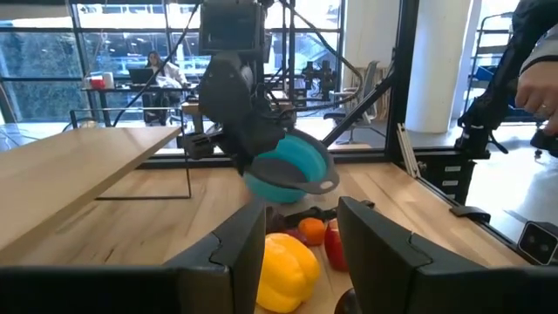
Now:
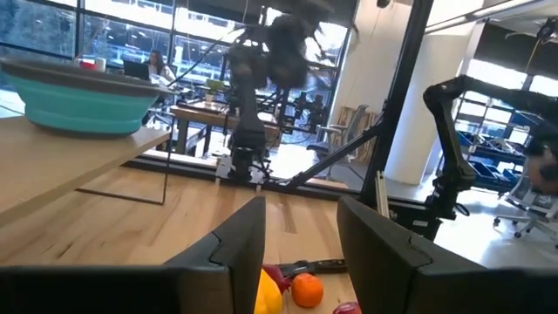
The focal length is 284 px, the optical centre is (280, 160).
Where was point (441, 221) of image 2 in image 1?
[475, 162]
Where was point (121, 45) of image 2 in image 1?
[124, 56]
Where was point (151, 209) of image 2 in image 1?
[180, 204]
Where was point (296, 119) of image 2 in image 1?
[307, 90]
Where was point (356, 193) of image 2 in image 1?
[379, 151]
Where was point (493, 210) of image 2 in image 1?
[530, 143]
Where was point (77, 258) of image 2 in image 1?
[122, 259]
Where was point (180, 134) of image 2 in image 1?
[197, 129]
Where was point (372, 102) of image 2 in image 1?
[382, 56]
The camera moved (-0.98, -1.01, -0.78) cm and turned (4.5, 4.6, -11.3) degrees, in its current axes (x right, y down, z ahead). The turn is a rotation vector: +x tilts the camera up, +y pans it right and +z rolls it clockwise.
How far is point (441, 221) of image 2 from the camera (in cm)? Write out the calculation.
Match in image 1: (475, 162)
Lens distortion: small
Without the rotation = (475, 162) rotated by (-4.5, -4.6, 11.3) degrees = (439, 218)
Disparity in y = 218 - 221 = -3 px, too small to triangulate
Estimated depth ≈ 81.9 cm
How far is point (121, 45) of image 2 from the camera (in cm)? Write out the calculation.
Match in image 1: (124, 56)
Lens distortion: small
Without the rotation = (124, 56) rotated by (-4.5, -4.6, 11.3) degrees = (120, 46)
Disparity in x = 120 - 121 = -1 px, too small to triangulate
Estimated depth ≈ 360.7 cm
